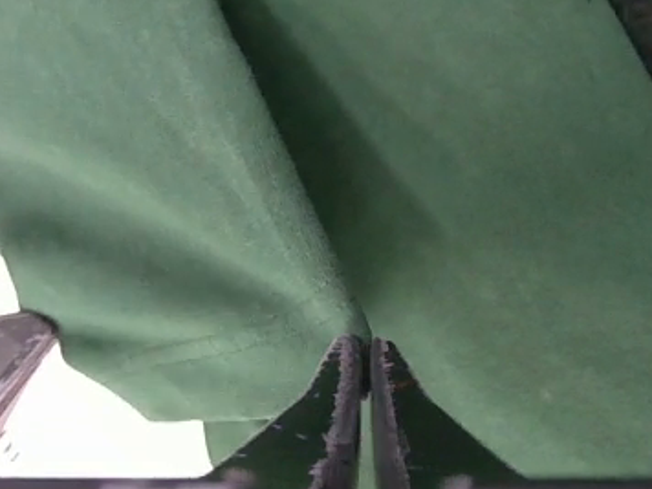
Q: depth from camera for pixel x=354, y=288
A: roughly 19.9 centimeters
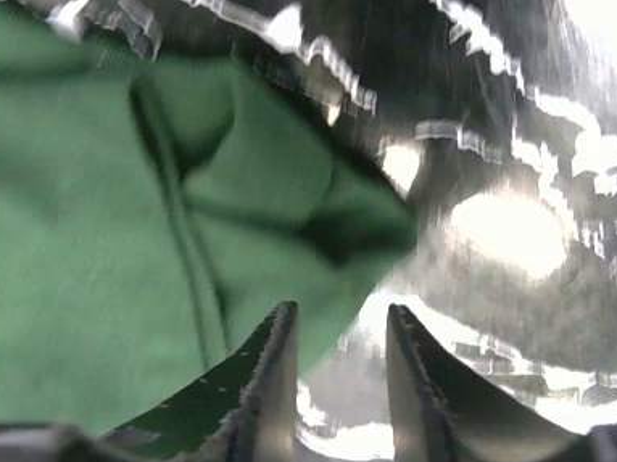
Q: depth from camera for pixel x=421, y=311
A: roughly 16.9 centimeters
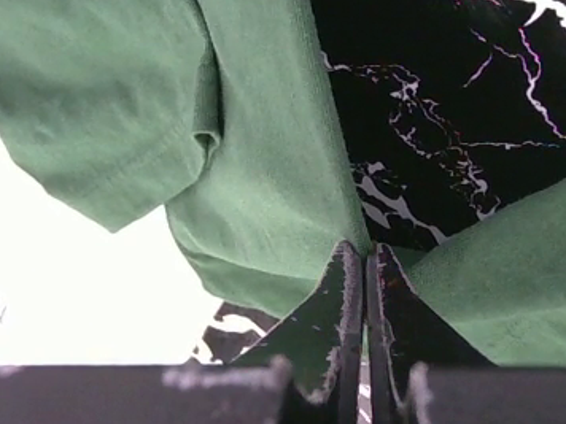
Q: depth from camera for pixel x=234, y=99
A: roughly 25.2 centimeters
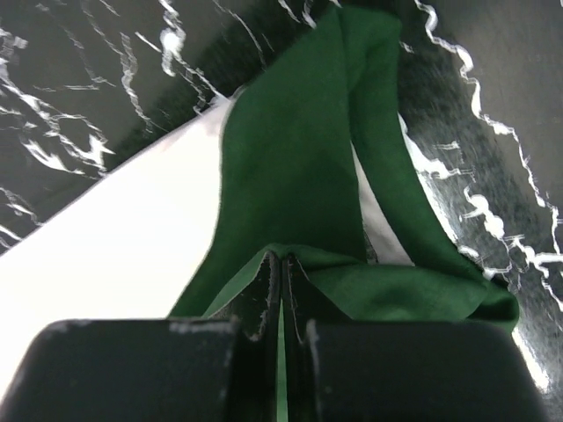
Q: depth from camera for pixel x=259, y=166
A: roughly 17.5 centimeters
